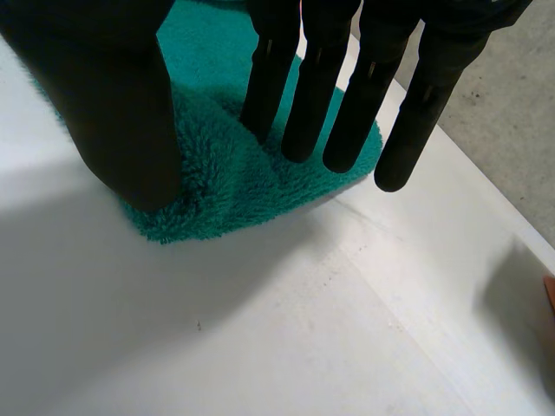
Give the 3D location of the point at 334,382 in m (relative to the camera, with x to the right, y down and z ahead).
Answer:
(0.023, 0.070, 0.133)

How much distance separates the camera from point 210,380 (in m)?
0.10

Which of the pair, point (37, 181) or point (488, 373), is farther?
point (488, 373)

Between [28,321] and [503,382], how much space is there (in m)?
0.25

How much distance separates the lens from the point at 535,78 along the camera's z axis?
1.780ft

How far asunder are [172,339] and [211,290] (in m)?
0.02

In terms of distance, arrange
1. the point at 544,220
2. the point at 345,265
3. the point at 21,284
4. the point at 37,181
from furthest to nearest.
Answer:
the point at 544,220 > the point at 345,265 > the point at 37,181 > the point at 21,284

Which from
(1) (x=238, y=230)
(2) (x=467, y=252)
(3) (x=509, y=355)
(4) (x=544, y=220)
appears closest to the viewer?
(1) (x=238, y=230)

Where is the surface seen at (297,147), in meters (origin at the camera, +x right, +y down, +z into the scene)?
(0.011, -0.028, 0.165)

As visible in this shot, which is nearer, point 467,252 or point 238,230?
point 238,230

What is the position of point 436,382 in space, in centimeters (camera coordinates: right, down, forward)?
(8.2, 9.0, 17.1)

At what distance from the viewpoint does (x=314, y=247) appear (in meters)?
0.18

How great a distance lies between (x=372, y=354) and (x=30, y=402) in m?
0.13

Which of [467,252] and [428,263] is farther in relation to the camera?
[467,252]

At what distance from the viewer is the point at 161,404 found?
93mm

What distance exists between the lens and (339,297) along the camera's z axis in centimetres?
16.7

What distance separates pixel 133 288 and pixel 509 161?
2.202 ft

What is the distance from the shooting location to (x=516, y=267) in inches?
14.56

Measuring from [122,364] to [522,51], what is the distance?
69.2 cm

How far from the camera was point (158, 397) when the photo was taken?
9.4 centimetres

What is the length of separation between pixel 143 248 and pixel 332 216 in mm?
121

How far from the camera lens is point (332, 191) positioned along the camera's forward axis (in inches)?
8.90

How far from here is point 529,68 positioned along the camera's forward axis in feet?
1.78
